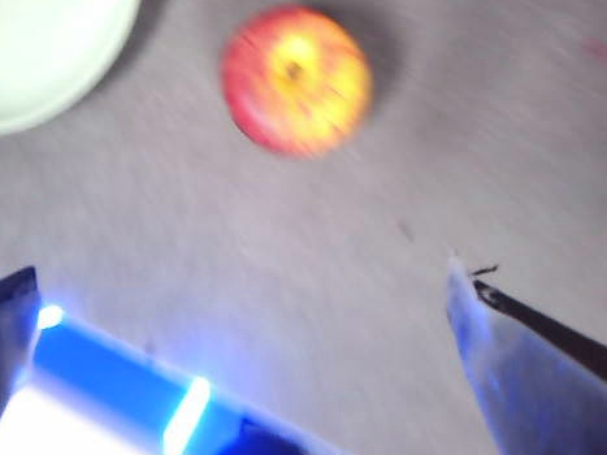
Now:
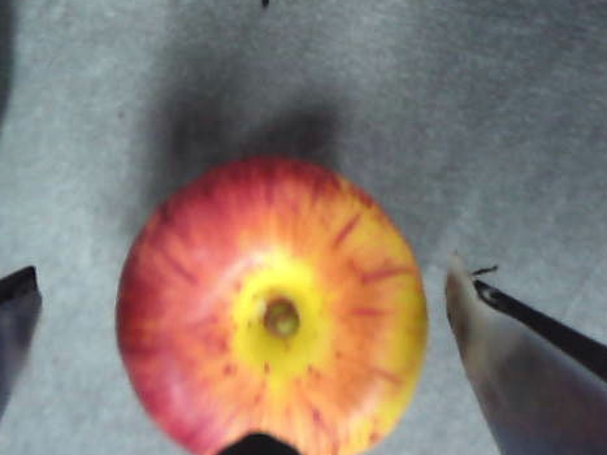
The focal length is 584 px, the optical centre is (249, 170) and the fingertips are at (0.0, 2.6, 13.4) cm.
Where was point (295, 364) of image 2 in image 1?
[299, 90]
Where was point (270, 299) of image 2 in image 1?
[291, 64]
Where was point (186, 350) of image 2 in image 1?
[251, 79]
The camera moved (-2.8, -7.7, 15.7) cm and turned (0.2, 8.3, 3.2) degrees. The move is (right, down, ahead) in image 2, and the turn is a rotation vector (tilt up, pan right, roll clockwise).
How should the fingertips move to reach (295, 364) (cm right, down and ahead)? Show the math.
In image 1: (299, 90)
Lens distortion: small
Without the rotation = (299, 90) rotated by (-0.2, -8.3, -3.2) degrees = (210, 92)
Parallax in y = 92 - 364 = -272 px
Pixels from centre = 92 - 170 = -78 px
Depth = (focal length · move down - pixels from centre · move ahead) / parallax = (584 · (-7.7) - (-78) · 15.7) / (-272) = (-4496.8 - (-1224.6)) / (-272) = -3272.2 / (-272) = 12.0 cm
Right of the camera = (x - centre x) · depth / focal length = (295 - 249) · 12.0 / 584 = 0.9 cm
Down from the camera = (y - centre y) · depth / focal length = (364 - 170) · 12.0 / 584 = 4.0 cm
From the fingertips = (right, down, depth) - fingertips = (0.9, 4.0, 12.0) - (0.0, 2.6, 13.4) = (0.9, 1.4, -1.4) cm
Between the fingers? yes
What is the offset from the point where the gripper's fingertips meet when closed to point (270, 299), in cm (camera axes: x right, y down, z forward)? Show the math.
In image 1: (291, 64)
Lens distortion: small
Without the rotation = (291, 64) rotated by (-0.2, -8.3, -3.2) degrees = (200, 66)
Parallax in y = 66 - 299 = -233 px
Pixels from centre = 66 - 170 = -104 px
Depth = (focal length · move down - pixels from centre · move ahead) / parallax = (584 · (-7.7) - (-104) · 15.7) / (-233) = (-4496.8 - (-1632.8)) / (-233) = -2864 / (-233) = 12.3 cm
Right of the camera = (x - centre x) · depth / focal length = (270 - 249) · 12.3 / 584 = 0.4 cm
Down from the camera = (y - centre y) · depth / focal length = (299 - 170) · 12.3 / 584 = 2.7 cm
From the fingertips = (right, down, depth) - fingertips = (0.4, 2.7, 12.3) - (0.0, 2.6, 13.4) = (0.4, 0.1, -1.1) cm
Between the fingers? yes
